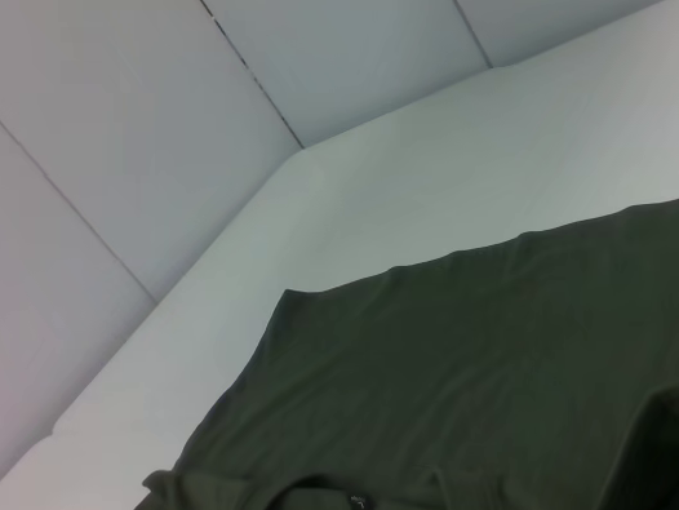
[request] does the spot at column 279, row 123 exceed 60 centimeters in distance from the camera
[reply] Yes.
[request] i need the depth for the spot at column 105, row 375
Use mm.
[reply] About 957 millimeters.
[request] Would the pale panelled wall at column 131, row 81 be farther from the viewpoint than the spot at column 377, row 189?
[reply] Yes.
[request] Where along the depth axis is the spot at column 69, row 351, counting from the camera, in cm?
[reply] About 97.7 centimeters.
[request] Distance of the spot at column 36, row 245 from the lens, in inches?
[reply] About 38.1 inches.
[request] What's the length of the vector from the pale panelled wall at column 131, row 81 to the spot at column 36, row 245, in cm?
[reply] About 27.0 centimeters.
